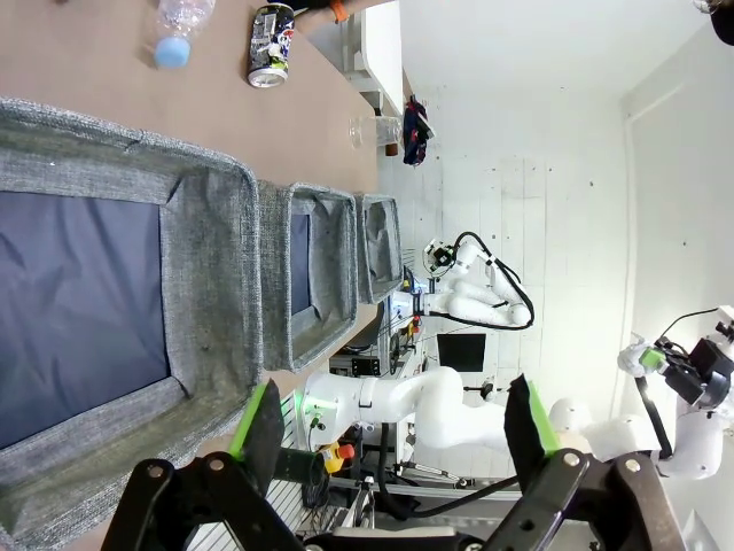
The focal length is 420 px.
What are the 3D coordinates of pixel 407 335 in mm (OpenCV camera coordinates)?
(211, 314, 2429)

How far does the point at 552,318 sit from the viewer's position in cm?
350.0

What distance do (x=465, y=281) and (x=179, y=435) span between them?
6.896 ft

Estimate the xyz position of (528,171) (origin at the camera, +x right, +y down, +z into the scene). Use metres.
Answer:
(1.356, -0.959, 3.357)

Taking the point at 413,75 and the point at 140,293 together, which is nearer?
the point at 140,293

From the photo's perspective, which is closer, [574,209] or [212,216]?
[212,216]

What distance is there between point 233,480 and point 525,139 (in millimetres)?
3729

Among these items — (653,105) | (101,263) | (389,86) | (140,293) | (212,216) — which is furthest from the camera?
(653,105)

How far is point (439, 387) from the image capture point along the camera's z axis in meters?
0.94

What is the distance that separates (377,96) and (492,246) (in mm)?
2423

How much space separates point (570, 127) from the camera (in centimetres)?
318.4

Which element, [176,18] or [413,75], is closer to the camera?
[176,18]

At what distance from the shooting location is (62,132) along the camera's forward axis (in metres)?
0.17

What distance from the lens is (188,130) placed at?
14.84 inches

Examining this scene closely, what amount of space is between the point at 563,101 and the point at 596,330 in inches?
81.31

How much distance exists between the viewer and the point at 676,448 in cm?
54.0

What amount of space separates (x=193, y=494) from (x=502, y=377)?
392.4 cm

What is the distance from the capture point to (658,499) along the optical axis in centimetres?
7.3

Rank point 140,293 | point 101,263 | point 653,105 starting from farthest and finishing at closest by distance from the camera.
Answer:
point 653,105 → point 140,293 → point 101,263

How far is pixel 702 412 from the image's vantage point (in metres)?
0.49

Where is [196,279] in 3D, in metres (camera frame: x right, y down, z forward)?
(-0.169, -0.003, 0.378)

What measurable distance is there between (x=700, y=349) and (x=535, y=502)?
1.856ft

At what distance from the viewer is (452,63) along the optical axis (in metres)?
2.90
